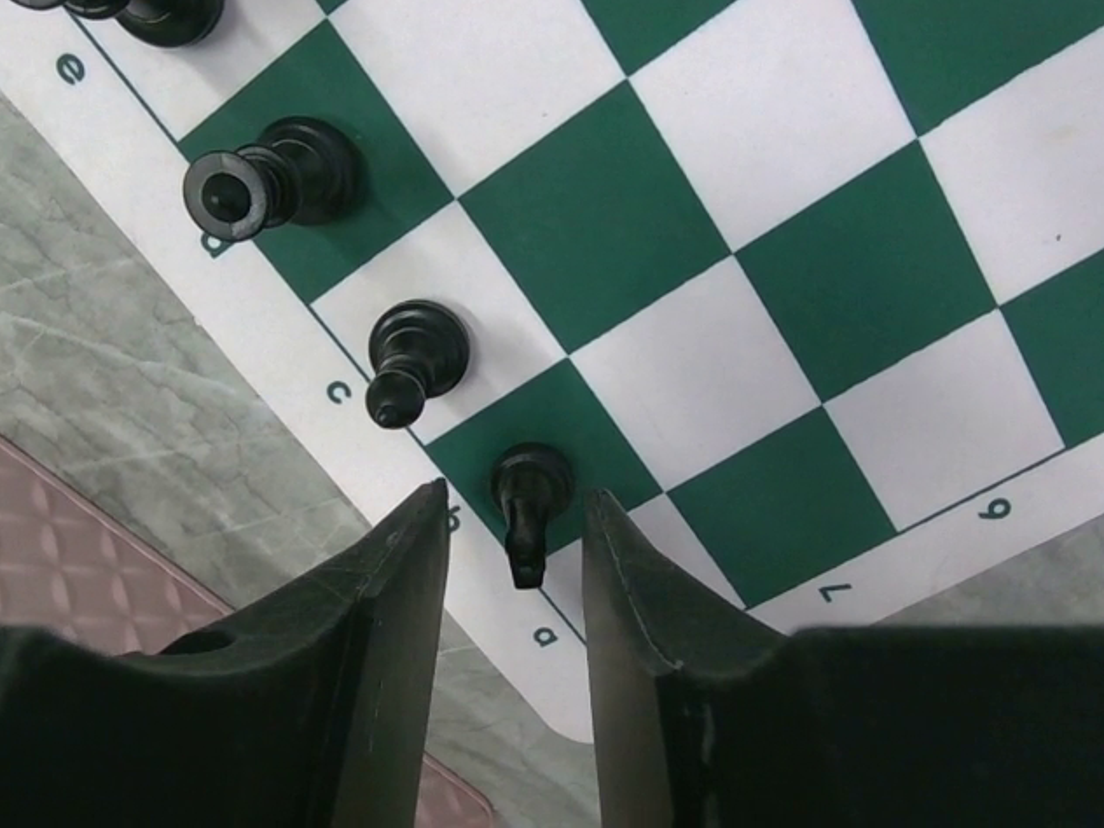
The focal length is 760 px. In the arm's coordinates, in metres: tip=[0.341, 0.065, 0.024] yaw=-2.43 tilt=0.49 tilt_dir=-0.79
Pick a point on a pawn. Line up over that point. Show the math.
Pawn: at (530, 470)
Spot straight below the gripper: (511, 500)
Error right in the image ≈ 0.003 m
Error up in the image ≈ 0.002 m
Image right, in the arm's axes = (cos(yaw), sin(yaw)) = (cos(-2.43), sin(-2.43)) = (-0.757, -0.653)
Image up, in the arm's axes = (-sin(yaw), cos(yaw)) = (0.653, -0.757)
Move = error right * image right + error up * image up = 0.003 * (-0.757, -0.653) + 0.002 * (0.653, -0.757) = (-0.001, -0.003) m
Target = tip + move = (0.341, 0.065) + (-0.001, -0.003) = (0.340, 0.062) m
Distance to move = sqrt((-0.001)^2 + (-0.003)^2) = 0.003 m
Lined up already (within 0.02 m)? 0.003 < 0.02, so yes
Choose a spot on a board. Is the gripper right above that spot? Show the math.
Board: at (834, 234)
Spot straight below the gripper: (511, 500)
Error right in the image ≈ 0.060 m
Error up in the image ≈ 0.050 m
Image right, in the arm's axes = (cos(yaw), sin(yaw)) = (cos(-2.43), sin(-2.43)) = (-0.757, -0.653)
Image up, in the arm's axes = (-sin(yaw), cos(yaw)) = (0.653, -0.757)
Move = error right * image right + error up * image up = 0.060 * (-0.757, -0.653) + 0.050 * (0.653, -0.757) = (-0.013, -0.077) m
Target = tip + move = (0.341, 0.065) + (-0.013, -0.077) = (0.328, -0.012) m
Distance to move = sqrt((-0.013)^2 + (-0.077)^2) = 0.078 m
Lined up (within 0.02 m)? 0.078 >= 0.02, so no
